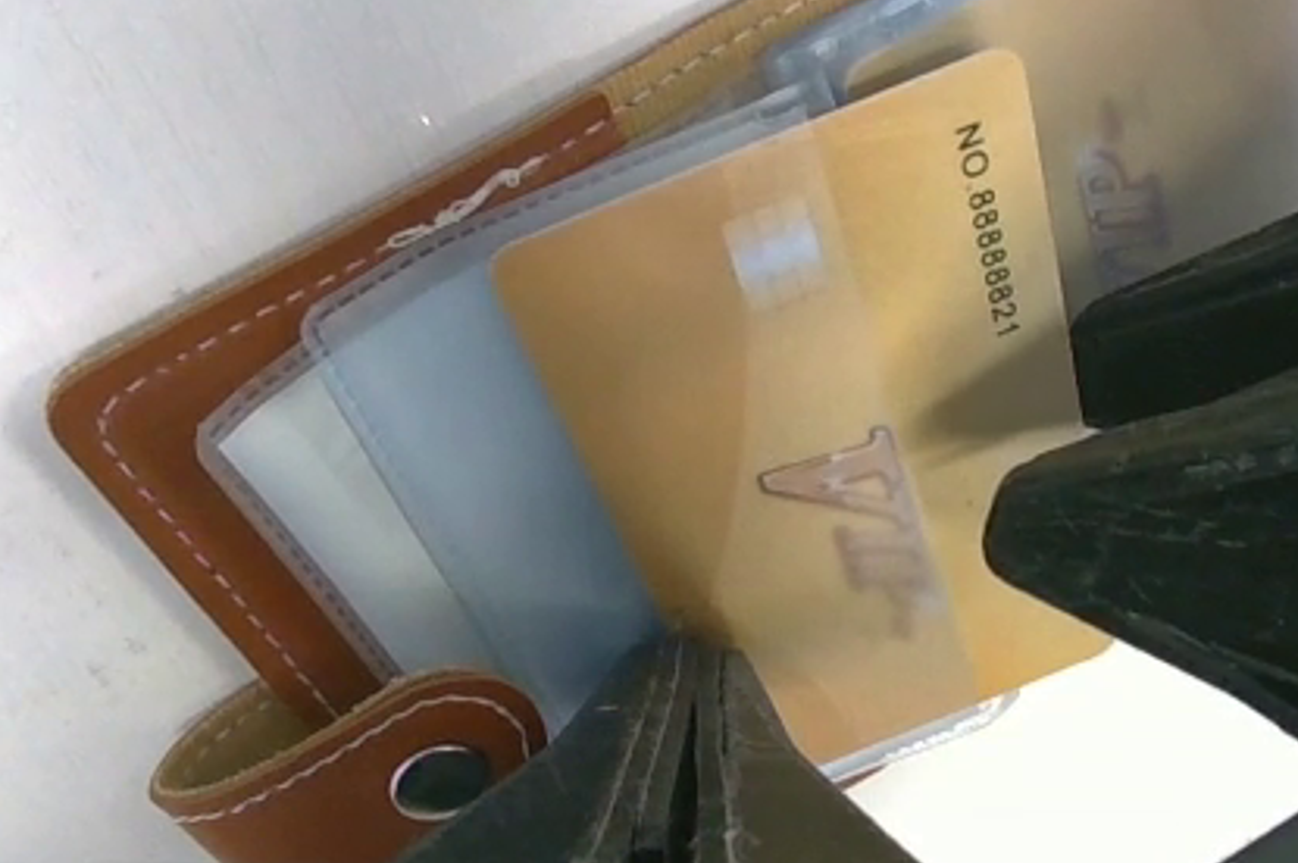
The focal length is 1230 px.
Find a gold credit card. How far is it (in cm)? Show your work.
Position in the image: (774, 342)
Endpoints: (620, 525), (1066, 342)
Apparent span = √((1066 − 620)² + (525 − 342)²) = 482 px
Actual span ≈ 5.3 cm
Distance from the camera = focal length × actual span ÷ apparent span = 1230 × 5.3 ÷ 482 = 13.5 cm
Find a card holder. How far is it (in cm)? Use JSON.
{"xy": [129, 411], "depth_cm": 10.9}
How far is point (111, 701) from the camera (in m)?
0.12
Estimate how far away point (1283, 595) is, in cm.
11.0
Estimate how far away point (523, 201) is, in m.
0.11
